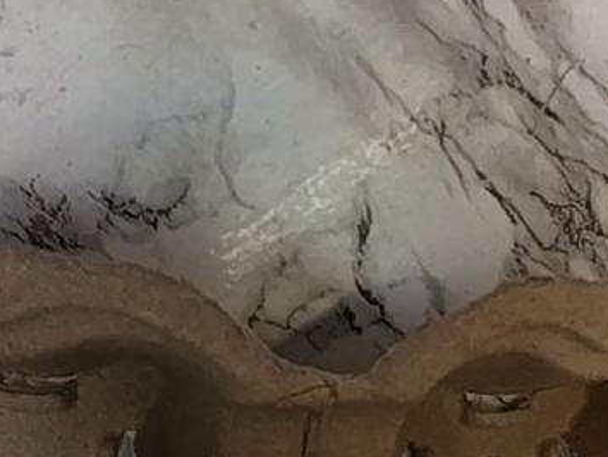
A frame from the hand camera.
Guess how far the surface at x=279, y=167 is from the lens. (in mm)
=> 130 millimetres from the camera.
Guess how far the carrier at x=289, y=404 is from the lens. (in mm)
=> 89 millimetres from the camera.
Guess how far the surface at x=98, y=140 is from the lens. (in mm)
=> 122 millimetres from the camera.
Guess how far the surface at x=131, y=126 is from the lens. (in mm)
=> 124 millimetres from the camera.
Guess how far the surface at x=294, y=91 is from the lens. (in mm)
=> 131 millimetres from the camera.
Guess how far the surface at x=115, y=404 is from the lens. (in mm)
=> 120 millimetres from the camera.
